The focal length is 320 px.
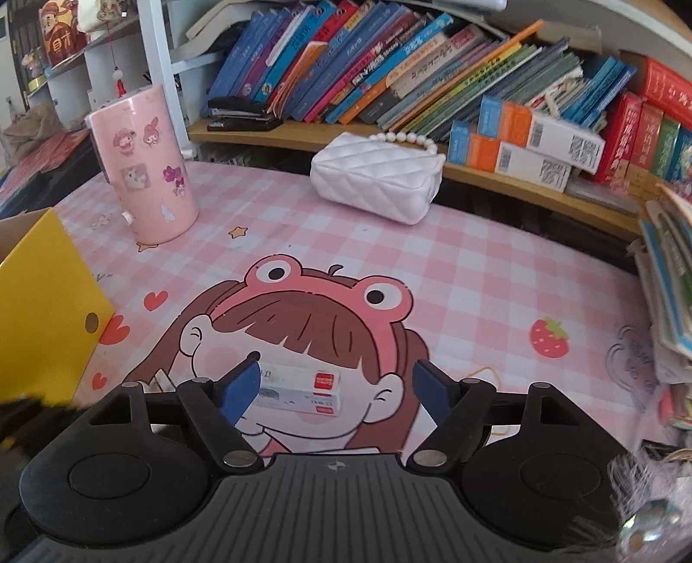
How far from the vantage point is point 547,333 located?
212 mm

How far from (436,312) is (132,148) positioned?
299 millimetres

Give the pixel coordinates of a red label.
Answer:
(324,381)

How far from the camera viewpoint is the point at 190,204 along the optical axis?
319 mm

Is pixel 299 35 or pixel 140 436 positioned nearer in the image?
pixel 140 436

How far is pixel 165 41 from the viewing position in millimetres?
335

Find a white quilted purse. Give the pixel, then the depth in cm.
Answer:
(376, 177), 27.7 cm

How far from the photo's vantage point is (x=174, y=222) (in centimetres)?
30.6

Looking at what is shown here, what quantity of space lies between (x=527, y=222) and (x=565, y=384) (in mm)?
203

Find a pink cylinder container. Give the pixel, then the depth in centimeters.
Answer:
[144,181], 26.0 centimeters

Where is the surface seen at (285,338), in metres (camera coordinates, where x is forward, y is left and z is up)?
(0.225, 0.034, -0.035)

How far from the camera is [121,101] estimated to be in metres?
0.204

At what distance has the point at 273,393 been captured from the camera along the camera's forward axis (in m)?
0.172

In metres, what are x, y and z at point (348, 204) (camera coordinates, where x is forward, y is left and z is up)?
(0.316, -0.015, 0.083)

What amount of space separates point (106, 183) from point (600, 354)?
2.376 ft

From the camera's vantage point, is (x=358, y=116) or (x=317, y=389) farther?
(x=358, y=116)

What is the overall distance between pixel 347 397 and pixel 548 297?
0.631ft

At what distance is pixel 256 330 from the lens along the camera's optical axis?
230 mm

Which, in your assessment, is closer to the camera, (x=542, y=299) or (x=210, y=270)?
(x=542, y=299)

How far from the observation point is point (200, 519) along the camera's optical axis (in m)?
0.038
